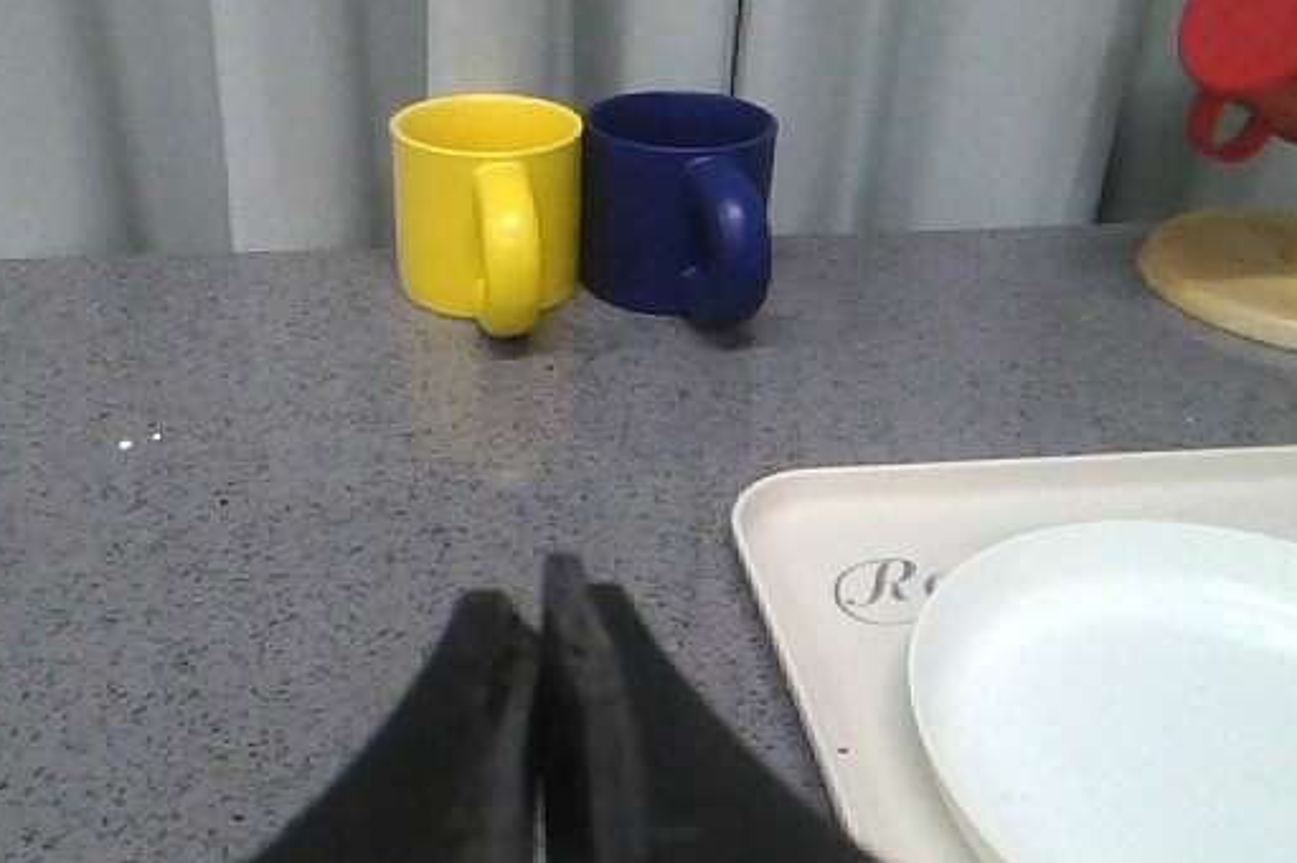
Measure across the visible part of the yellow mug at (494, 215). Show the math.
Real span ≈ 8.3 cm
Edge pixels: (397, 215), (577, 215)
Span in the image = 577 − 397 = 180 px
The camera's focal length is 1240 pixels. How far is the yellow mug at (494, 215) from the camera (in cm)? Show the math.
Depth = focal length × real span / span in the image = 1240 × 8.3 / 180 = 57.2 cm
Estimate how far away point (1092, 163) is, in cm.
66.0
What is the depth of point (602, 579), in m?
0.408
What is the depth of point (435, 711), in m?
0.093
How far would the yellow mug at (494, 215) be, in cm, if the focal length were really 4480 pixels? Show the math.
Depth = focal length × real span / span in the image = 4480 × 8.3 / 180 = 206.6 cm
